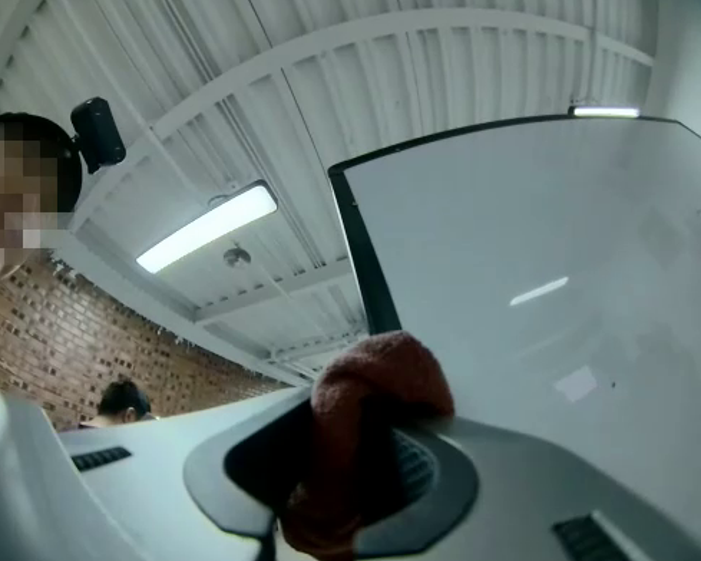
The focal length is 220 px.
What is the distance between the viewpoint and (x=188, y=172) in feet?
3.766

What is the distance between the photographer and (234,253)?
134.5cm

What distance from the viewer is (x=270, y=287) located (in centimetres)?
217.4

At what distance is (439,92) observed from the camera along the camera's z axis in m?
1.085

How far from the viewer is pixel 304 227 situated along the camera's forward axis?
173.3cm

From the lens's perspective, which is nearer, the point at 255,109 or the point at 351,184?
the point at 351,184

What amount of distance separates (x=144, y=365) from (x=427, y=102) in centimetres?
302.2

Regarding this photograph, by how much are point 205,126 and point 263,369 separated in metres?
3.286

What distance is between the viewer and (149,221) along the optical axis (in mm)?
1297

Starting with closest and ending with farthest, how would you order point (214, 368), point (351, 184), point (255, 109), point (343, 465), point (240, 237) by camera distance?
point (343, 465)
point (351, 184)
point (255, 109)
point (240, 237)
point (214, 368)

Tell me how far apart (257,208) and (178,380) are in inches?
77.16

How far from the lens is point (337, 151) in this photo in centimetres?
130.7

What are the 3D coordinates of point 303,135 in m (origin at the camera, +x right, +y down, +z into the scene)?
(-0.279, -0.900, 1.180)

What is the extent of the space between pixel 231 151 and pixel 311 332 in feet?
8.427

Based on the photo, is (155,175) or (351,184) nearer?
(351,184)

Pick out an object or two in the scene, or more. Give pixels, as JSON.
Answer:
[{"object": "board", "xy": [566, 290]}, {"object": "cloth", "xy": [363, 396]}]

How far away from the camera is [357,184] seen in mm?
266

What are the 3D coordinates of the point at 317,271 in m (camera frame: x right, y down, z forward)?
(-0.324, -0.085, 2.111)
